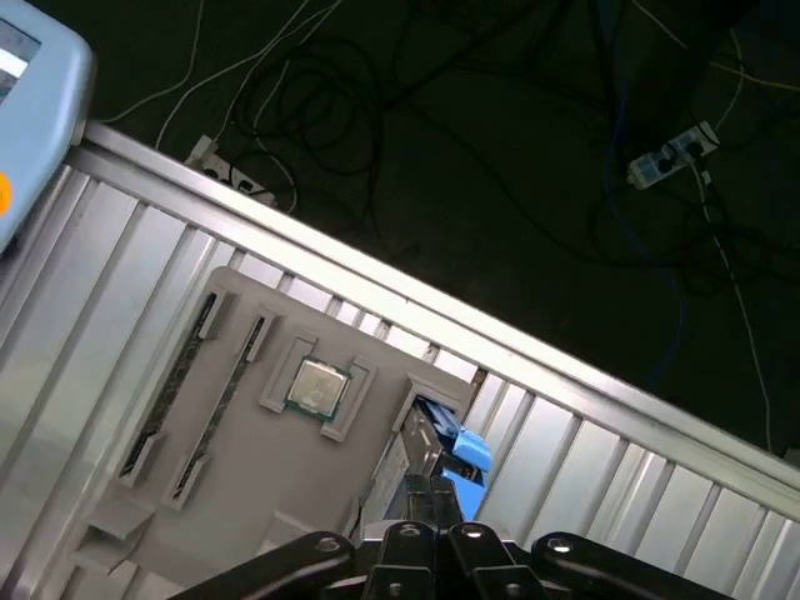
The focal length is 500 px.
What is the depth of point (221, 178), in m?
1.176
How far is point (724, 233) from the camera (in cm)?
122.6
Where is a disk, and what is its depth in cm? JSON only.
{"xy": [466, 451], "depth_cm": 20.0}
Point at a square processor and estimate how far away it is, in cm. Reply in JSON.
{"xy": [315, 388], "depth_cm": 34.2}
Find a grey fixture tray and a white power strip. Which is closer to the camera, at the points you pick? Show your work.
Grey fixture tray: at (238, 500), depth ≈ 35.2 cm
White power strip: at (670, 155), depth ≈ 120.7 cm
Comparison: 35.2 < 120.7
Closer: grey fixture tray
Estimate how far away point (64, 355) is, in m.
0.355
